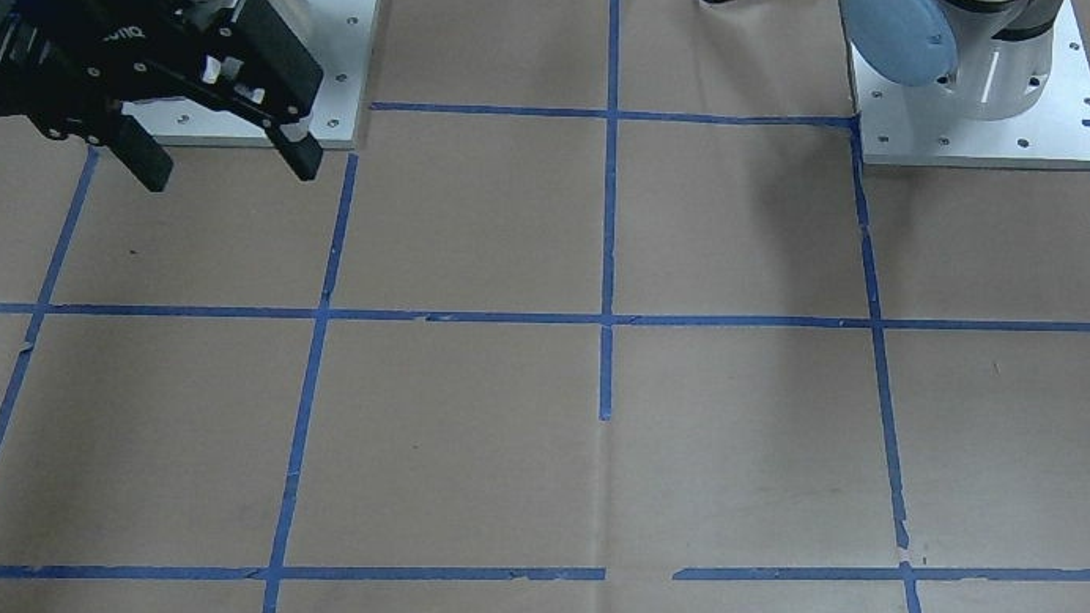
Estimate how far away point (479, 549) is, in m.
0.862
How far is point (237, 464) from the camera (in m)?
0.887
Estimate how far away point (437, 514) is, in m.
0.873
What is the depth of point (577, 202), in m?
1.035
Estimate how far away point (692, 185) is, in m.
1.049
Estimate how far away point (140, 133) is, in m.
0.571
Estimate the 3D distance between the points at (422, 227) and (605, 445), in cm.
28.5
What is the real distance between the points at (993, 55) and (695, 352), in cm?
41.4
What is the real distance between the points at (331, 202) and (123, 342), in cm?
22.1
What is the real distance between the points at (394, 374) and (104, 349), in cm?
24.8
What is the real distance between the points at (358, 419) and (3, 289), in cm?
34.4
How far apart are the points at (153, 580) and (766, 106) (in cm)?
70.2
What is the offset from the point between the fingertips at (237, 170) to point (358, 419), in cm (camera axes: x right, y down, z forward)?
-3.6, 13.4, 33.0
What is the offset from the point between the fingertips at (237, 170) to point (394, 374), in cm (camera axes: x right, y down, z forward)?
-1.3, 9.5, 35.7
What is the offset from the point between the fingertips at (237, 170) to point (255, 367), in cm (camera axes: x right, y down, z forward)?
-13.0, 9.0, 35.4
